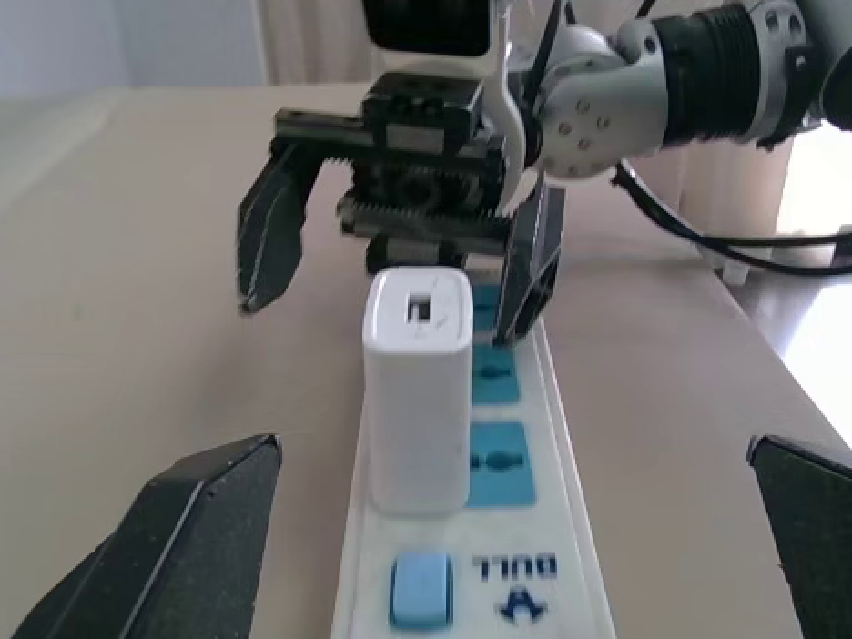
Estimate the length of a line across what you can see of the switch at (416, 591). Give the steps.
Actual size ≈ 1.3 cm
Opposite edges: (390, 591), (452, 591)
Apparent size = 452 - 390 = 62 px
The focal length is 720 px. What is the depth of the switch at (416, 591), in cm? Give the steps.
Depth = focal length × actual size / apparent size = 720 × 1.3 / 62 = 15.1 cm
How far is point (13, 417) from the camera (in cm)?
26.3
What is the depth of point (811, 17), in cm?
28.5
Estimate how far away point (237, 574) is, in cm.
8.5
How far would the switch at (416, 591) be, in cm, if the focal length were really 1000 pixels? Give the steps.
Depth = focal length × actual size / apparent size = 1000 × 1.3 / 62 = 21.0 cm
